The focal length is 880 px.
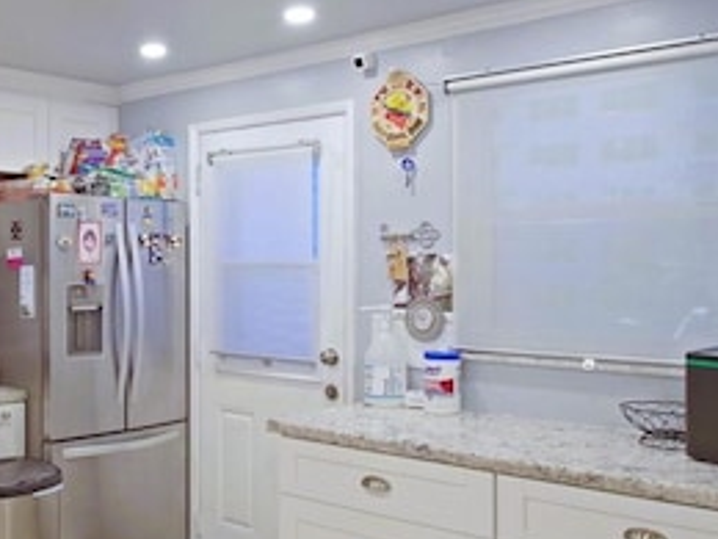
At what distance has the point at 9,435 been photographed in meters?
3.40

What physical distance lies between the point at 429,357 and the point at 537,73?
1039 mm

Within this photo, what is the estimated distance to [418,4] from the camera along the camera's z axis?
3105 mm

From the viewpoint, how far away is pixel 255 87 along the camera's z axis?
383 centimetres

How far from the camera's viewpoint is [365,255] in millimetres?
3507

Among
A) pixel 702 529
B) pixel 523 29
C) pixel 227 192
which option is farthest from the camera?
pixel 227 192

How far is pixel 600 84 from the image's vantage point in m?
3.01

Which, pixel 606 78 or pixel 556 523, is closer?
pixel 556 523

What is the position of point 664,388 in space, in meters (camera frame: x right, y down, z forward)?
(0.91, 0.37, 2.91)

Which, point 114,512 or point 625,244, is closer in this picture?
point 625,244

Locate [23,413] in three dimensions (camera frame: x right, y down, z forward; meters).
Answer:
(-1.39, 0.60, 3.45)

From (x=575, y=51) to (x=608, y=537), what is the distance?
1579 millimetres

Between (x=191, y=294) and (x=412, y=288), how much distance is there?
1.16 m

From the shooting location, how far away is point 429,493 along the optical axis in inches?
102

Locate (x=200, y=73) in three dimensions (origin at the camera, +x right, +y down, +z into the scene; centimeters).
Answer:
(-74, -90, 394)

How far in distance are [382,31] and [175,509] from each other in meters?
2.26

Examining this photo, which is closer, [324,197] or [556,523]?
[556,523]

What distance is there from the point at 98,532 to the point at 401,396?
141 centimetres

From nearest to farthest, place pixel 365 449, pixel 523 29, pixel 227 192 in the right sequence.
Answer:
pixel 365 449 < pixel 523 29 < pixel 227 192

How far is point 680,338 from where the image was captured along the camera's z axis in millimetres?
2877

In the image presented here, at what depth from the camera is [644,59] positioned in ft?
9.59

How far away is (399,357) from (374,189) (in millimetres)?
663

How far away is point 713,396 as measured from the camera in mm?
2353
